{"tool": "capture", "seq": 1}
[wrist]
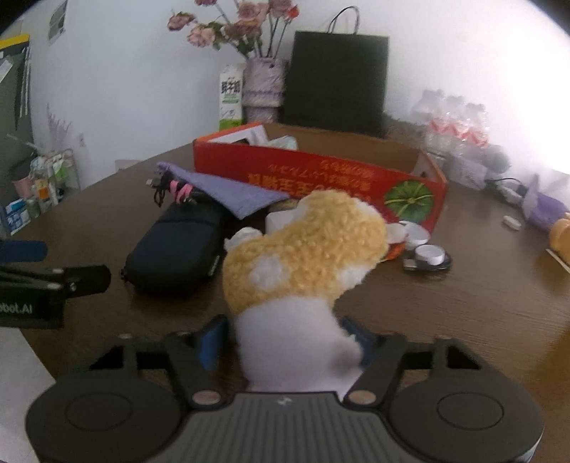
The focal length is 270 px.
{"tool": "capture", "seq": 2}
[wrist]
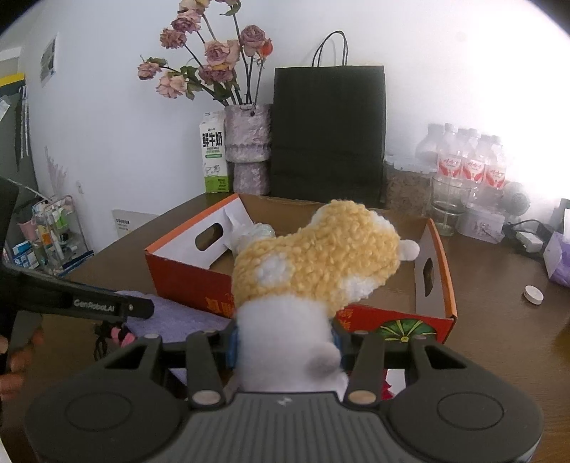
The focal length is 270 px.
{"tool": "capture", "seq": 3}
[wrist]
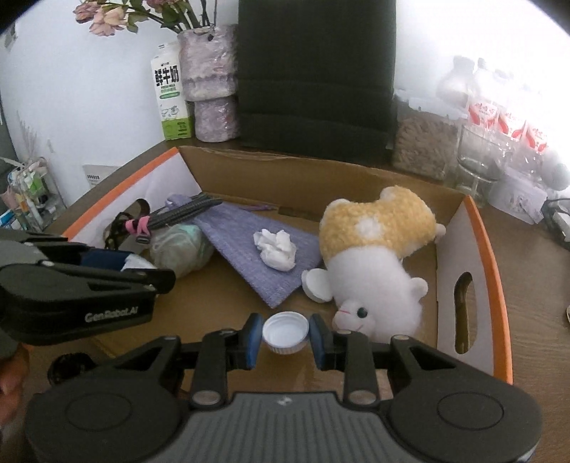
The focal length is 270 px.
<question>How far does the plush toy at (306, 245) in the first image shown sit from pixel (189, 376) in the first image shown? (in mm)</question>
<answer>They're about 79 mm apart.</answer>
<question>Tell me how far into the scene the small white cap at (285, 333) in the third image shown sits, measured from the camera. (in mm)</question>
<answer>Roughly 143 mm from the viewpoint.</answer>
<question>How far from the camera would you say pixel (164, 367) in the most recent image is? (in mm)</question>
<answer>66 mm from the camera.</answer>
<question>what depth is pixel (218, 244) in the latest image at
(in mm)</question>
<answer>It's about 205 mm away.</answer>
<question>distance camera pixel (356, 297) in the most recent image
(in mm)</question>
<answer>The camera is 169 mm from pixel (356, 297) in the most recent image.</answer>
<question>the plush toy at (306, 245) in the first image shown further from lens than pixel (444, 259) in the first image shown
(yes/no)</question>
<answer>No</answer>
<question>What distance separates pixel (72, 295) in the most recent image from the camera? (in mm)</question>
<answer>79 mm from the camera.</answer>
